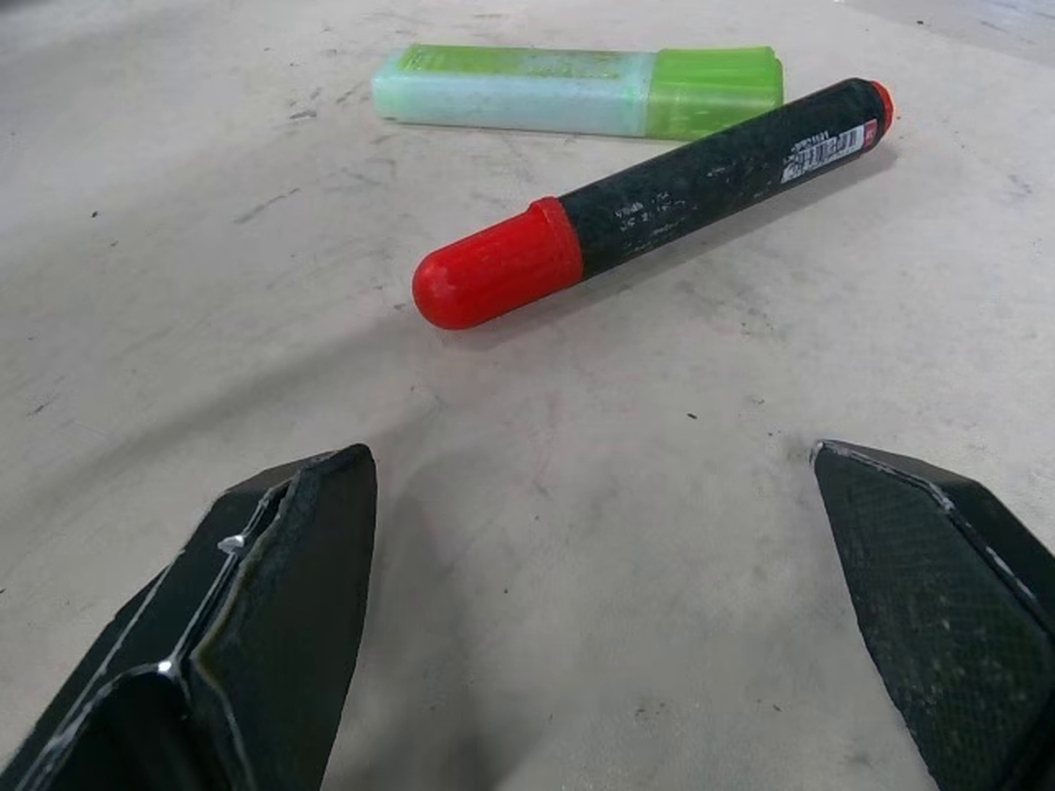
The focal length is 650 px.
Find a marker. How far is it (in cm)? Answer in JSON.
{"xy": [569, 238], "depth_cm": 12.6}
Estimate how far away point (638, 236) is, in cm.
13.2
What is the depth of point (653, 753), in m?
0.080
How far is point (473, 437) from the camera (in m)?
0.110
